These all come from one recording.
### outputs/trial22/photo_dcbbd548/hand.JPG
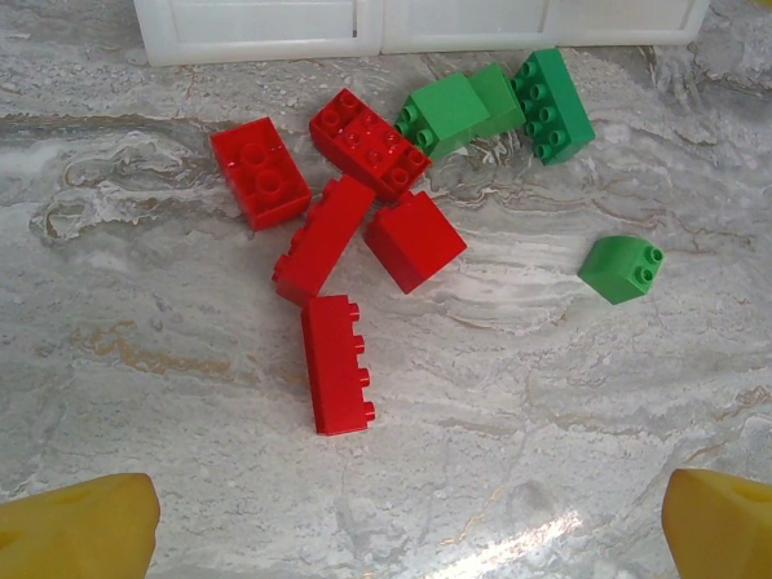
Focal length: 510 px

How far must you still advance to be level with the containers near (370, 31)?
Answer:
24.2 cm.
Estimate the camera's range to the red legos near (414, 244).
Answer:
25.7 cm.
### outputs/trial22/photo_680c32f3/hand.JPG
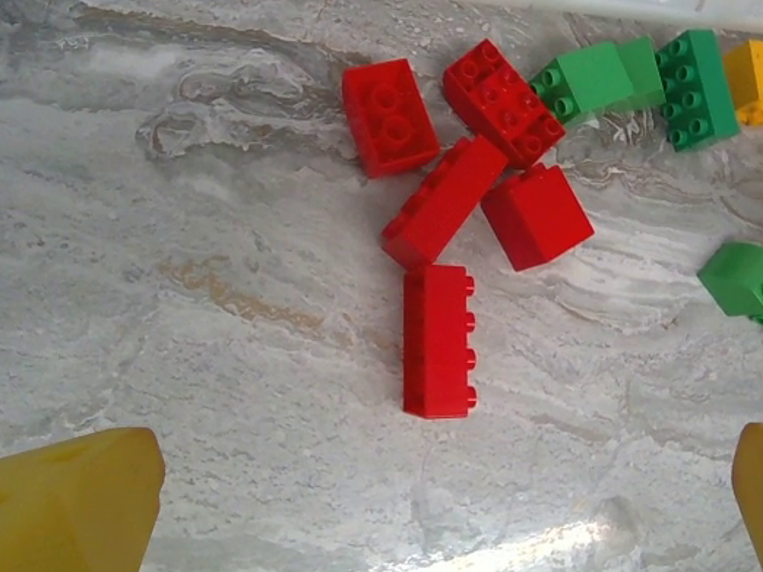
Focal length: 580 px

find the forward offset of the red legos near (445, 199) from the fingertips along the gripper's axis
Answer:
16.8 cm.
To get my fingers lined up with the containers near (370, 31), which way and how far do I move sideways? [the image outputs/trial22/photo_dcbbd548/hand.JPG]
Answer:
Left: 2.1 cm.
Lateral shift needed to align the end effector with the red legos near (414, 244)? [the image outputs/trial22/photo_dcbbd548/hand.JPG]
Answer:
Right: 0.4 cm.
